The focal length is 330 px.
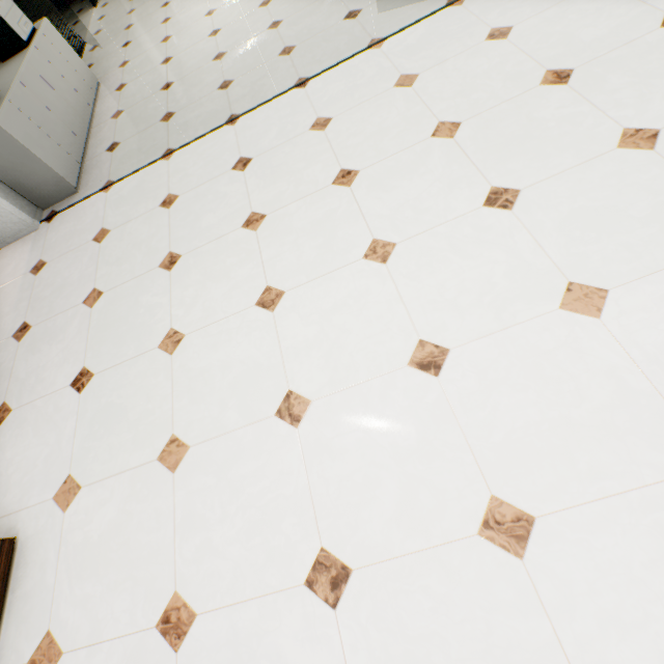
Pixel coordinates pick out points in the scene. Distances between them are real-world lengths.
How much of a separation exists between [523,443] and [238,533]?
1352 millimetres

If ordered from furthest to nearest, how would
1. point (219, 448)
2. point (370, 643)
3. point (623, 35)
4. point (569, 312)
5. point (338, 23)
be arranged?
point (338, 23) > point (623, 35) > point (219, 448) > point (569, 312) > point (370, 643)

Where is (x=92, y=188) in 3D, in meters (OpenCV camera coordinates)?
(-2.57, -1.55, 3.57)

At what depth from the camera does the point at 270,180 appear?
2.67 m

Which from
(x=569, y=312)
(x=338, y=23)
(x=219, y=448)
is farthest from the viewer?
(x=338, y=23)

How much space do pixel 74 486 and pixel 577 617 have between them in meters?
2.53

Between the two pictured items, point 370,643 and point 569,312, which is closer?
point 370,643

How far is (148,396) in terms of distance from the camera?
211cm

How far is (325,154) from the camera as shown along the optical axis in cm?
259

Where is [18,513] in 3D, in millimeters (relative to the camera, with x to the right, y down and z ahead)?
(-1924, 1110, 2035)

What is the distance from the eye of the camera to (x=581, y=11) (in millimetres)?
2373

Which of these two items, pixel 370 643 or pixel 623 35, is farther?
pixel 623 35

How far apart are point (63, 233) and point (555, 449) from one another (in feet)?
14.3

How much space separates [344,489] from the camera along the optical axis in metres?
1.52

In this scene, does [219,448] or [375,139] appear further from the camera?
[375,139]

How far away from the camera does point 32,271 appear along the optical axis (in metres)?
3.22

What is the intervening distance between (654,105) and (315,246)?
207 cm

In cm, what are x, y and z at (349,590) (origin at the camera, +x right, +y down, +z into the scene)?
(7, 105, 135)

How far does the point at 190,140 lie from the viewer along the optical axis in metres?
3.35

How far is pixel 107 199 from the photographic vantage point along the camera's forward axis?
3365mm

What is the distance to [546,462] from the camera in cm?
133

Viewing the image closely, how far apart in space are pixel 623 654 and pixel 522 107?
274cm

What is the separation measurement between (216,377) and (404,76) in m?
2.77
